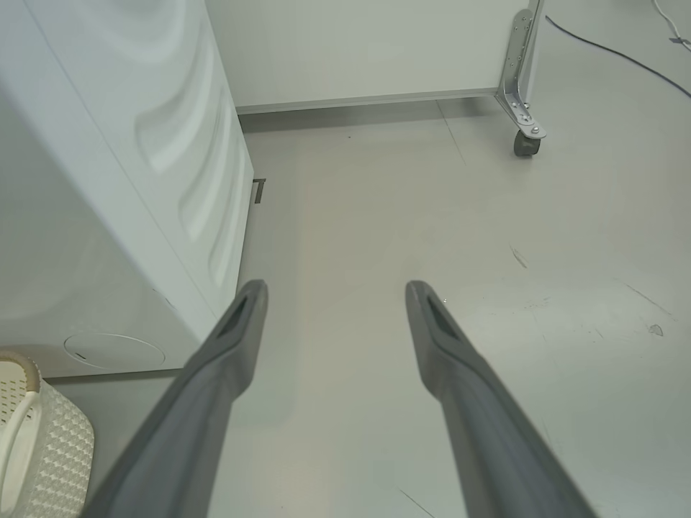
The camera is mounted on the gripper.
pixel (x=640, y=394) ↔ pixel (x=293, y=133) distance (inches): 32.7
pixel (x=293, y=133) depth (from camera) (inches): 35.1
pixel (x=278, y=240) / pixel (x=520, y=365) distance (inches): 17.0
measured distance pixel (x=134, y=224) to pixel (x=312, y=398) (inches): 11.6
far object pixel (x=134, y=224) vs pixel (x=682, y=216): pixel (x=682, y=216)
